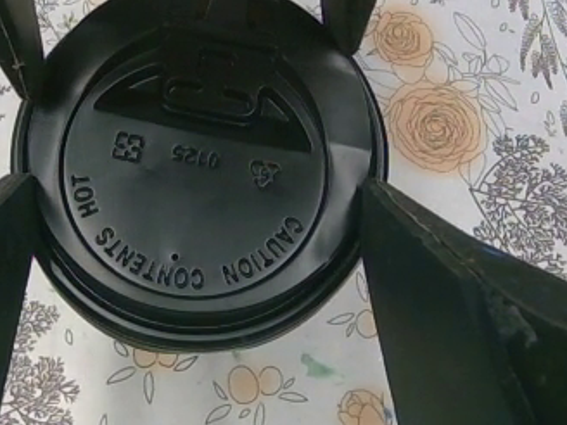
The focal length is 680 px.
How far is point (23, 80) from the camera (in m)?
0.15
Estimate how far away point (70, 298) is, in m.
0.14
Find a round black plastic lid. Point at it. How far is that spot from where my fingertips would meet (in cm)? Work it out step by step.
Where the fingertips would meet: pixel (197, 195), depth ≈ 14.9 cm
Round black plastic lid: pixel (201, 142), depth ≈ 15.1 cm
Forward = object depth - fingertip depth = 15.1 - 14.9 = 0.2 cm
Right of the fingertips ≈ 0.1 cm
Down from the fingertips ≈ -1.2 cm
Total distance = √(forward² + right² + down²) = √(0.2² + 0.1² + (-1.2)²) = 1.2 cm
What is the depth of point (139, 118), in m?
0.15
